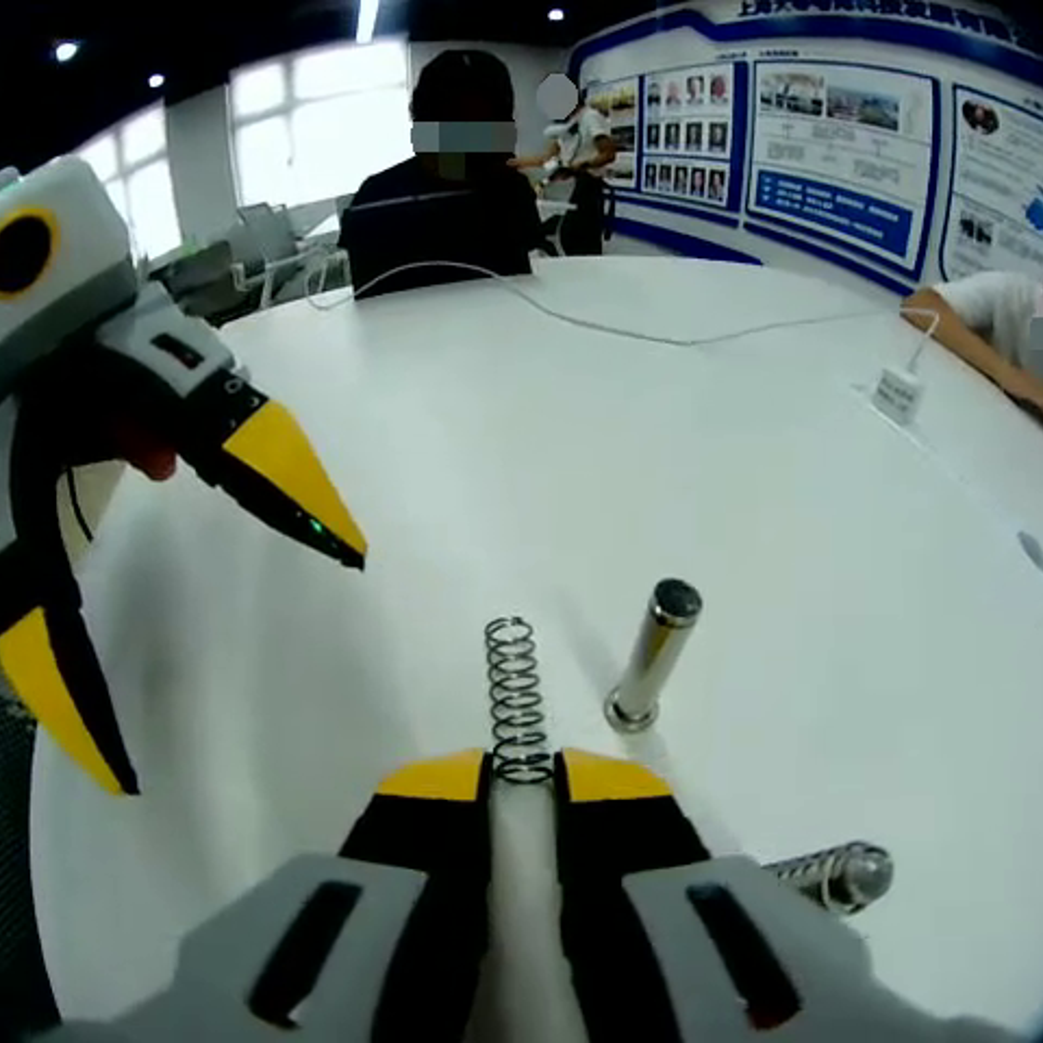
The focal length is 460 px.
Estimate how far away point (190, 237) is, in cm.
264.9
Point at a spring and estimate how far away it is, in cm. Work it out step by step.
Position in the image: (520, 722)
Edges: (491, 704), (543, 697)
Size in the image = sqrt((543 - 491)^2 + (704 - 697)^2) = 52 px
True size: about 1.6 cm
Depth = focal length * true size / size in the image = 460 * 1.6 / 52 = 14.2 cm
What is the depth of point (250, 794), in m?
0.108
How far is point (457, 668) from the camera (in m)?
0.145
